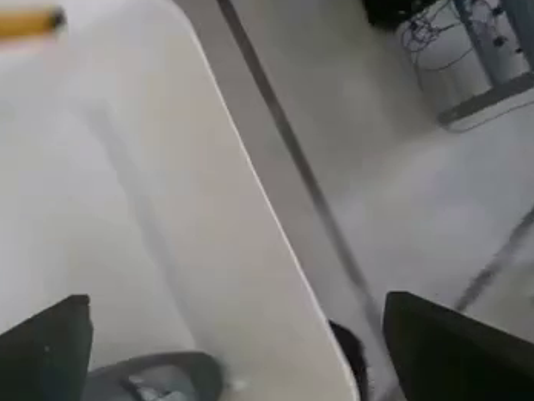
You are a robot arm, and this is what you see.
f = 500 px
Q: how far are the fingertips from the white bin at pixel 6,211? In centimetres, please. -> 14.2 centimetres
